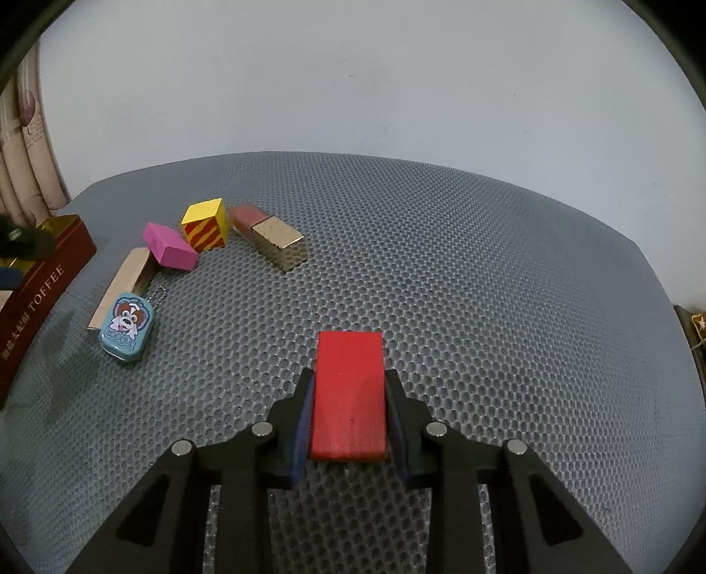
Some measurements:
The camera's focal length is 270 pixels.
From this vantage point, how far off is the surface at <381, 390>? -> around 11.0 centimeters
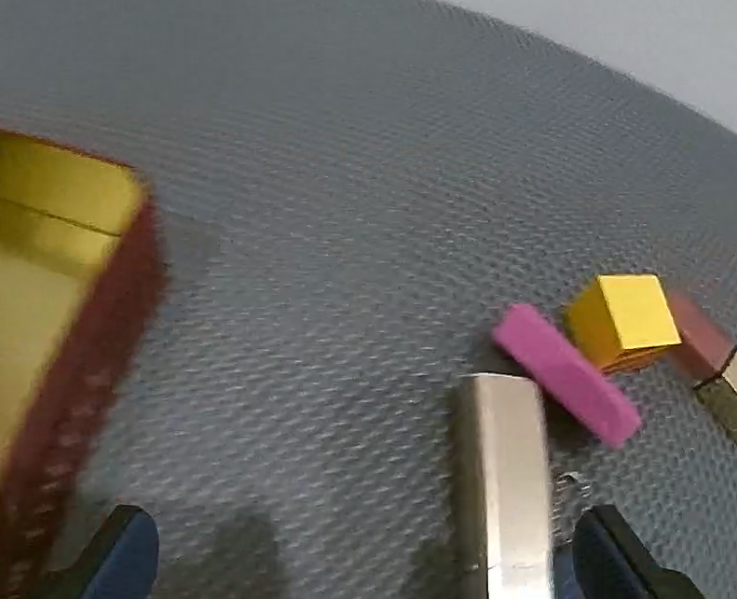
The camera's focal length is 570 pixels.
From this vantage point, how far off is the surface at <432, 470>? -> around 19.4 centimeters
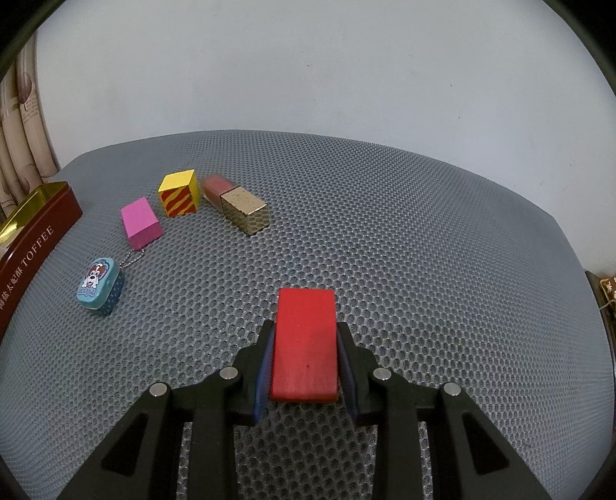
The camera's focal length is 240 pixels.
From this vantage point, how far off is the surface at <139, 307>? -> around 15.1 centimeters
